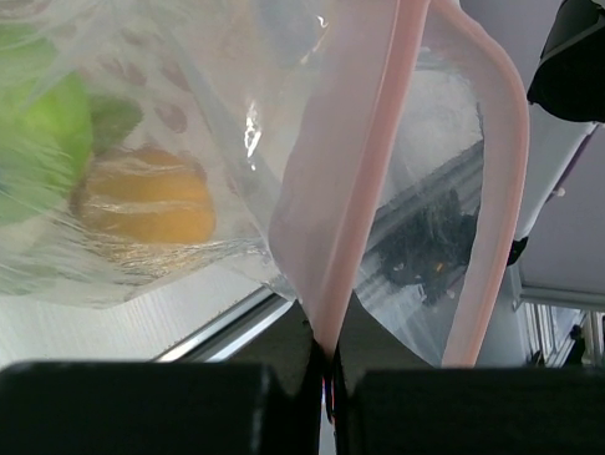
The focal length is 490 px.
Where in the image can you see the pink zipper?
[354, 152]

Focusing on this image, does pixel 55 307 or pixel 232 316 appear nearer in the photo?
pixel 55 307

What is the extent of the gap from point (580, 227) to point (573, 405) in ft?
2.963

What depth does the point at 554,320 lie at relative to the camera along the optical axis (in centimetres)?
108.1

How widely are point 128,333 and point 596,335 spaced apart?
1339mm

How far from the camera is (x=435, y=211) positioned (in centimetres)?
68.5

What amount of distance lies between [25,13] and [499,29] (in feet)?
2.344

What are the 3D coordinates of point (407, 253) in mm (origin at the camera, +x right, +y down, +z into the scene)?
(137, 33, 634)

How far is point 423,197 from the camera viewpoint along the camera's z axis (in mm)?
663

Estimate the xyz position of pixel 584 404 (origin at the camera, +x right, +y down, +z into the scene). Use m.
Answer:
(0.019, 0.012, 0.032)

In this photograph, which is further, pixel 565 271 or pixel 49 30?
pixel 565 271

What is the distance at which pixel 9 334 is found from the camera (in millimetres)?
316

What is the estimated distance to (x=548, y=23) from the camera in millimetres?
728

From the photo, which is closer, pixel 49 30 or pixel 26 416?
pixel 26 416

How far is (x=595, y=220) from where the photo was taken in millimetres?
788

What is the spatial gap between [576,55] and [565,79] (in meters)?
0.020

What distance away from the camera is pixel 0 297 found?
0.312 m

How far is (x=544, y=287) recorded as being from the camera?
901mm

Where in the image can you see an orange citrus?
[147,200]
